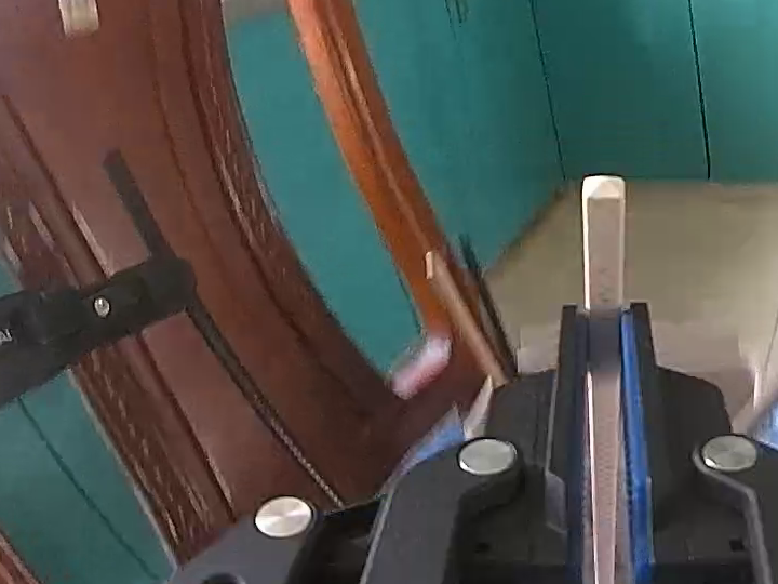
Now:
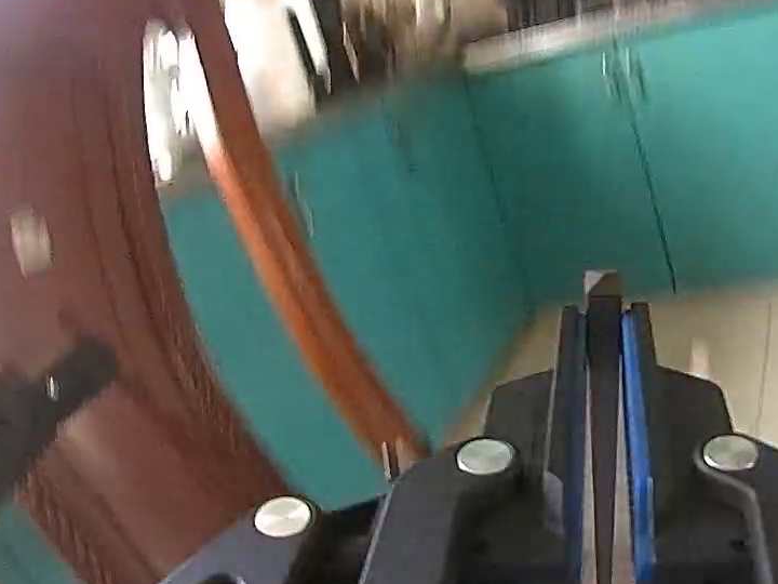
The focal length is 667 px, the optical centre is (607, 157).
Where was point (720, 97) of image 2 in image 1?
out of view
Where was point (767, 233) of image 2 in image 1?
out of view
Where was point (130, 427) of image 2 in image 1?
[160, 222]
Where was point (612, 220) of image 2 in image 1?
[655, 98]
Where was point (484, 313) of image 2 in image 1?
[517, 177]
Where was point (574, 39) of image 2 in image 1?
out of view
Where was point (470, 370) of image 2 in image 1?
[496, 233]
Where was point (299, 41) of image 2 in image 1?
out of view
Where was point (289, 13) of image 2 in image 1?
out of view
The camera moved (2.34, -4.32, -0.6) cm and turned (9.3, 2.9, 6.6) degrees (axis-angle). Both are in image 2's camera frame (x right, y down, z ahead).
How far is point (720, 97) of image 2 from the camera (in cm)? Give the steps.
In image 1: out of view, so can't triangulate
Depth ≈ 157.4 cm
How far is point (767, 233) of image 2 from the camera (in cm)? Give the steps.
In image 1: out of view, so can't triangulate
Depth ≈ 165.4 cm
